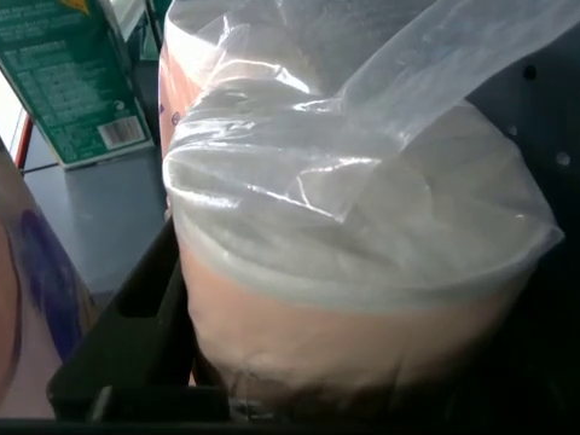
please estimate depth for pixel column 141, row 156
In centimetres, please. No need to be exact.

Pixel column 141, row 156 lies at roughly 43 cm from the camera.

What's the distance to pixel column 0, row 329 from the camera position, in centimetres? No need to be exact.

From the viewpoint of this photo, pixel column 0, row 329 is 13 cm away.

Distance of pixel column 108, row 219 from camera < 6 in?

No

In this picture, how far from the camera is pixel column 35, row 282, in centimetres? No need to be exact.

Measured from the camera, pixel column 35, row 282 is 16 cm away.

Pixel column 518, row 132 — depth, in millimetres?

The z-distance from the camera to pixel column 518, row 132 is 172 mm.

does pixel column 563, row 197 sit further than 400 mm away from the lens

No

